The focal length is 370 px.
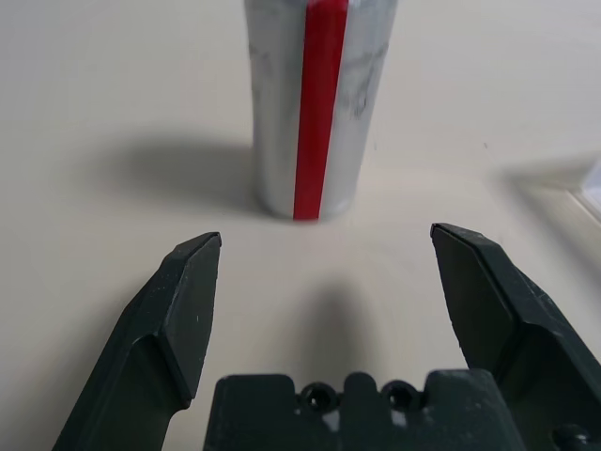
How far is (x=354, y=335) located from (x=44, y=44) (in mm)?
303

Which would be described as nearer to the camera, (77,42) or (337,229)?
(337,229)

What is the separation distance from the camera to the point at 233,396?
6.3cm

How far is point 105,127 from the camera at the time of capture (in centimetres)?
21.5

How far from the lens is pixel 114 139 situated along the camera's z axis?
20.8 centimetres

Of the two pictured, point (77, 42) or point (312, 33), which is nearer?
point (312, 33)

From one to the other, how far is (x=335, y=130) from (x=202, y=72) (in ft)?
0.55

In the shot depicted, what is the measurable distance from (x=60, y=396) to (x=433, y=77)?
30.2 cm

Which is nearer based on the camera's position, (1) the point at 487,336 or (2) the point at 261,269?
(1) the point at 487,336

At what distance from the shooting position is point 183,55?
0.28m

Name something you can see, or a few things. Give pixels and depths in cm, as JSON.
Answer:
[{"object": "bottle", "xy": [319, 103], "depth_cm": 13.0}]

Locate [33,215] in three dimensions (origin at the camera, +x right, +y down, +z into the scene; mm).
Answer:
(-124, -6, 170)

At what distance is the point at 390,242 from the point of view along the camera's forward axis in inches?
6.98

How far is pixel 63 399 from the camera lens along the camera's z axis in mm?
122

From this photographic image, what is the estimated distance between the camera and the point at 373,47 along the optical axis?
121 mm

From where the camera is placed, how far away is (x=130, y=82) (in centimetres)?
24.8

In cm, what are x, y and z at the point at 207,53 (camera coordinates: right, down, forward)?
(-7.2, -13.4, 28.2)

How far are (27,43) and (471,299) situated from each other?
1.104ft
